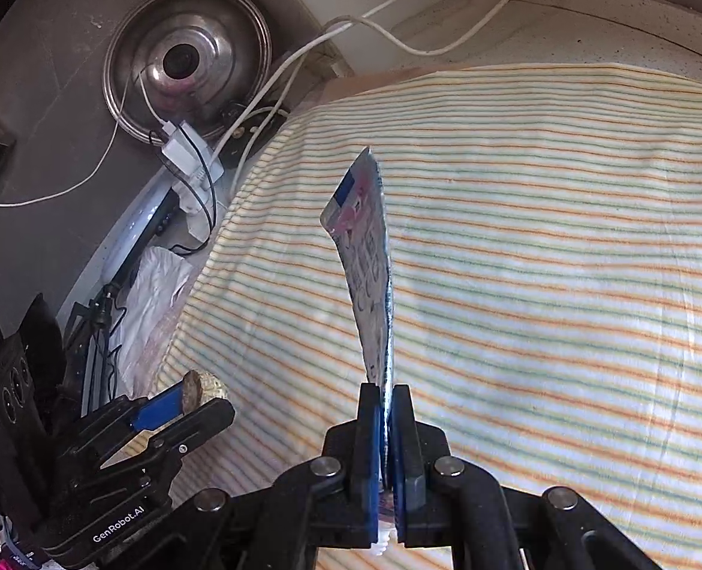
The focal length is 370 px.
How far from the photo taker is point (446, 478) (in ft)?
0.236

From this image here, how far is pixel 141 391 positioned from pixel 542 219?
1.370ft

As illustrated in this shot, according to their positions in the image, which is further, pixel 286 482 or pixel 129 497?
pixel 129 497

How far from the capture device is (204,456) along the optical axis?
0.845 ft

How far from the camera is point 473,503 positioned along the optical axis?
62mm

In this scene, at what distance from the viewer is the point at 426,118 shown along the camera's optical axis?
11.80 inches

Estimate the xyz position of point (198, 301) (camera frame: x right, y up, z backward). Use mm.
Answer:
(-157, -16, -356)

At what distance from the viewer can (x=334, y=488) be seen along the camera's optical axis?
0.074 metres

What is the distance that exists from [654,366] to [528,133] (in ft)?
0.620

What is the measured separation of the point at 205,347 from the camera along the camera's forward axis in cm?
31.5

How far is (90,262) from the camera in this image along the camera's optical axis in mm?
668

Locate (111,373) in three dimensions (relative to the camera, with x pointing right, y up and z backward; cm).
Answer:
(-34.0, -12.1, -43.0)

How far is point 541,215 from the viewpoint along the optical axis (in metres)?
0.201

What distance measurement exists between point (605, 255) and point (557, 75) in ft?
0.623

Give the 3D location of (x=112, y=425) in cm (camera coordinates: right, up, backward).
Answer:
(-15.8, -8.9, -19.1)

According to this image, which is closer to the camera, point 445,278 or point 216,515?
point 216,515

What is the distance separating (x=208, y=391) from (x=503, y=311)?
0.172m

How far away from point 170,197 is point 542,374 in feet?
1.702

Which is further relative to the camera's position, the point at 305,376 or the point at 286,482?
the point at 305,376

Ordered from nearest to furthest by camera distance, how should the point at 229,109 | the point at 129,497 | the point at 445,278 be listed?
1. the point at 129,497
2. the point at 445,278
3. the point at 229,109

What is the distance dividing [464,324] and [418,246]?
68 mm

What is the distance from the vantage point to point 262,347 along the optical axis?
0.275 metres

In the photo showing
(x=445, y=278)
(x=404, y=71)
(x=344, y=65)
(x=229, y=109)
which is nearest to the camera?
(x=445, y=278)
